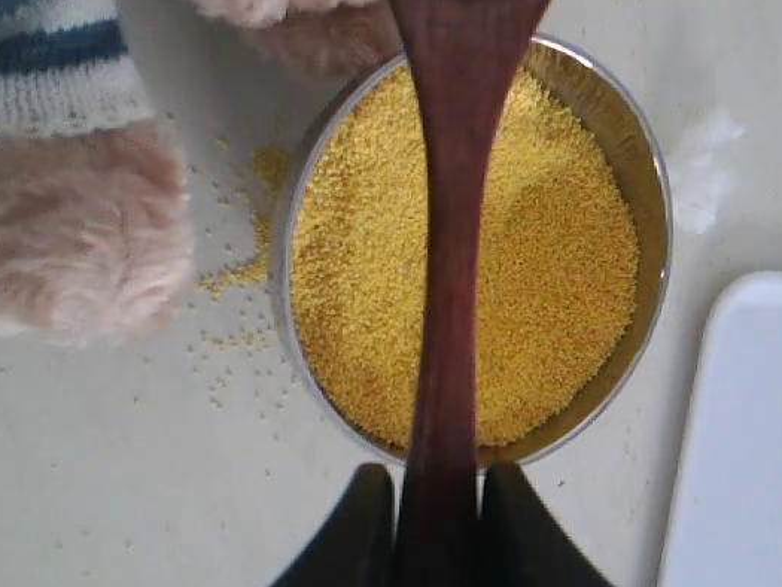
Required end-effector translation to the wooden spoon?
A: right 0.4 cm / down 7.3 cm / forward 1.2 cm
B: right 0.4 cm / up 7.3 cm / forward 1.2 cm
B

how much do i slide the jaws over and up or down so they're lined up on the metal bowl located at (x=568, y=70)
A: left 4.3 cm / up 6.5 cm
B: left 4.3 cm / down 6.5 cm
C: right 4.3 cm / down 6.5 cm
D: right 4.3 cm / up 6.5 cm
D

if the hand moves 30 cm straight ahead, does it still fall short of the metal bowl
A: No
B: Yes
A

